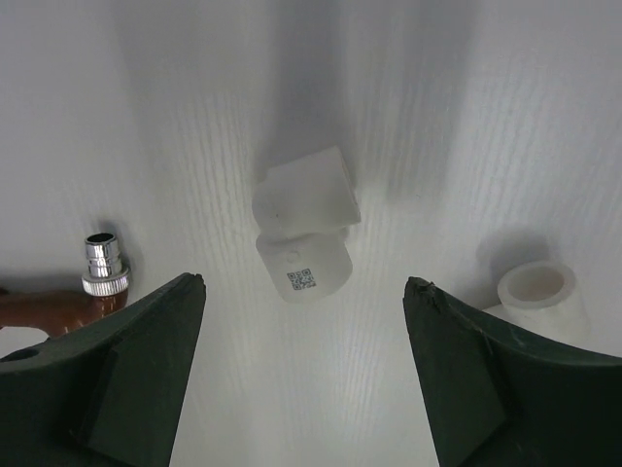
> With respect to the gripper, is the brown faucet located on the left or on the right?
left
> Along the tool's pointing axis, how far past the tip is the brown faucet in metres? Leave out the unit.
0.019
